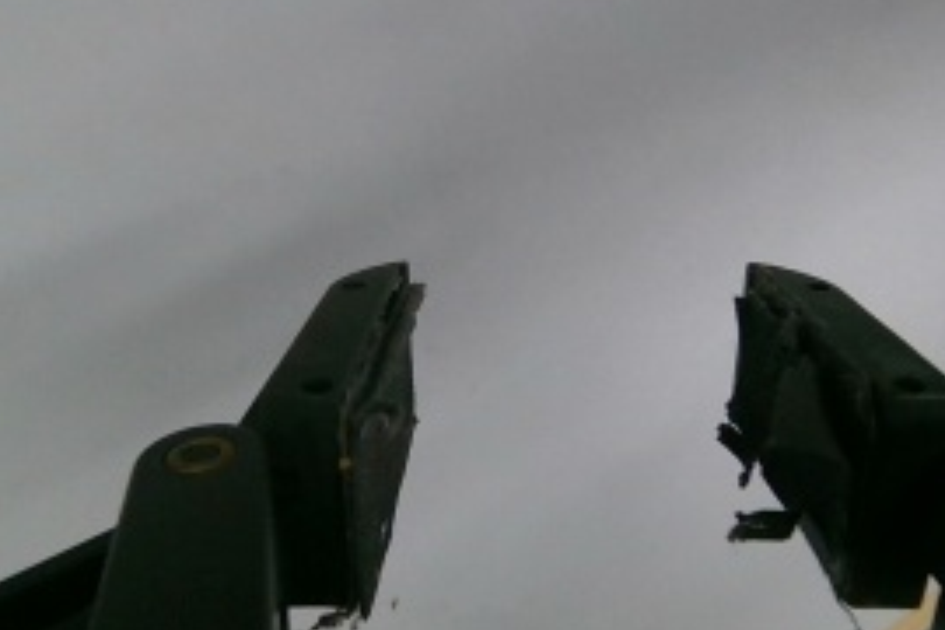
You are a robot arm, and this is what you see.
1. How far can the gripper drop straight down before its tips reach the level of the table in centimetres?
about 8.3cm
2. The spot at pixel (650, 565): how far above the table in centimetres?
about 0.0cm
